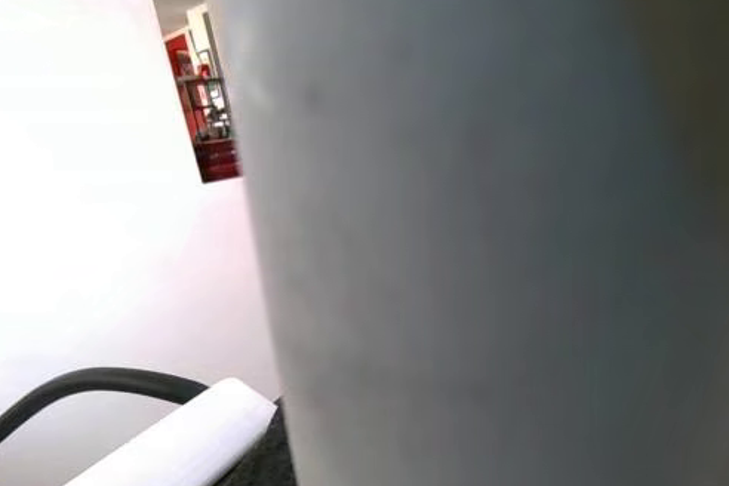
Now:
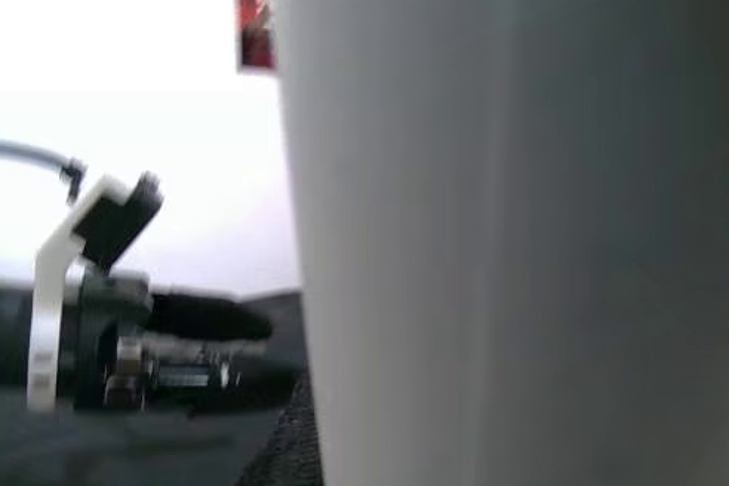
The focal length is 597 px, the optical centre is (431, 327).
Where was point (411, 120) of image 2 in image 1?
out of view
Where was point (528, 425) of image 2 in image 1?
out of view
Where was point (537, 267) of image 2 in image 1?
out of view
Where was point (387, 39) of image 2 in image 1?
out of view
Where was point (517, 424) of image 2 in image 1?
out of view
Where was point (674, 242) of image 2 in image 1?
out of view
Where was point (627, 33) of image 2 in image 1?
out of view
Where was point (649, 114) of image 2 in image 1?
out of view
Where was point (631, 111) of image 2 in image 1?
out of view
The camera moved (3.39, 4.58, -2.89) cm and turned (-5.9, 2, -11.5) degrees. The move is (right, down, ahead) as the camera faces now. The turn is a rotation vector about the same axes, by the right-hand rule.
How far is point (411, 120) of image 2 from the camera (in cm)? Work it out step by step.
Match in image 1: out of view, so can't triangulate
Depth by eye ≈ 4.2 cm
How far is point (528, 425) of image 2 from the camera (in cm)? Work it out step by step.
Match in image 1: out of view, so can't triangulate
Depth by eye ≈ 4.8 cm
